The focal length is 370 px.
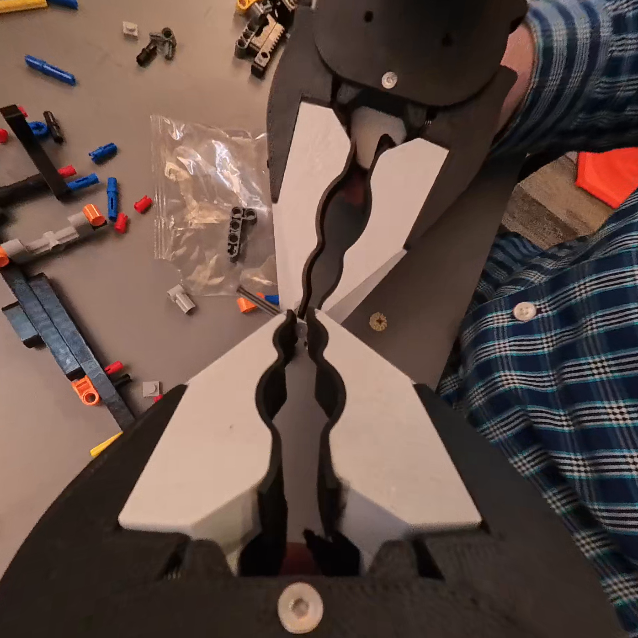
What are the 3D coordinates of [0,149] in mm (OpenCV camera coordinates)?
(-169, -88, 197)

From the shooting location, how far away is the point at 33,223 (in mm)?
193

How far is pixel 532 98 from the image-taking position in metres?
0.255

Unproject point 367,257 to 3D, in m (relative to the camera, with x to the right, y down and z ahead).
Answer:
(0.020, -0.025, 0.163)

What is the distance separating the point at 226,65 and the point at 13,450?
263 millimetres

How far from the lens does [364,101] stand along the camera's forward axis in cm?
16.7

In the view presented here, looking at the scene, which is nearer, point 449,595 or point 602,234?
point 449,595

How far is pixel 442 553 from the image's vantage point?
5.6 cm

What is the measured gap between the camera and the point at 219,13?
0.268m

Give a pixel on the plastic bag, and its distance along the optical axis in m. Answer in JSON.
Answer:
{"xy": [210, 203], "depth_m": 0.229}

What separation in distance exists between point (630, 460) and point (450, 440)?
0.133m

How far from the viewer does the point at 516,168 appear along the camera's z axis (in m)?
0.338

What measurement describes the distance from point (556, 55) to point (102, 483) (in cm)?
31.8

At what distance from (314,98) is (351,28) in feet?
0.084

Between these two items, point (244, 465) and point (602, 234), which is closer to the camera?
point (244, 465)

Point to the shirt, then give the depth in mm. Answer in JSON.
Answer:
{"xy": [623, 388], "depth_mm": 165}

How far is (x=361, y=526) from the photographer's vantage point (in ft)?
0.215

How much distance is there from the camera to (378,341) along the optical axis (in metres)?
0.248

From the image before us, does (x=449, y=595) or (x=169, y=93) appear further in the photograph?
(x=169, y=93)
